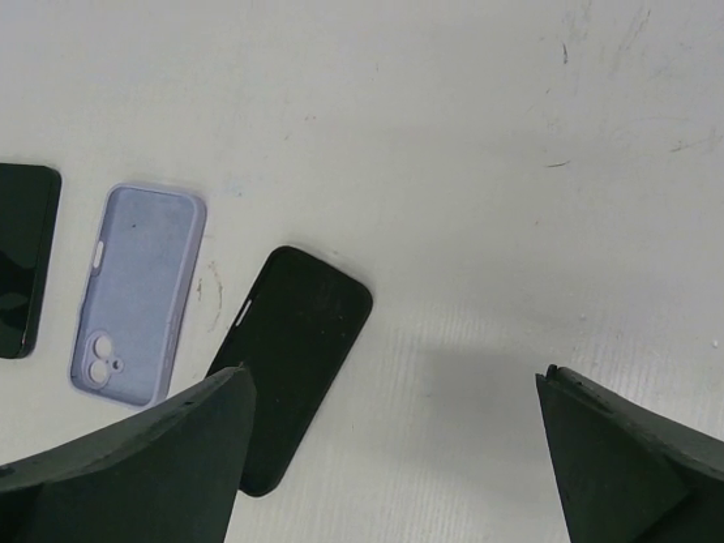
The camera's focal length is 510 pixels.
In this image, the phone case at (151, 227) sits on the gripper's left.
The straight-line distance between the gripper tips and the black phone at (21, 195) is 382 mm.
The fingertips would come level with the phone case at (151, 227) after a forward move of 192 mm.
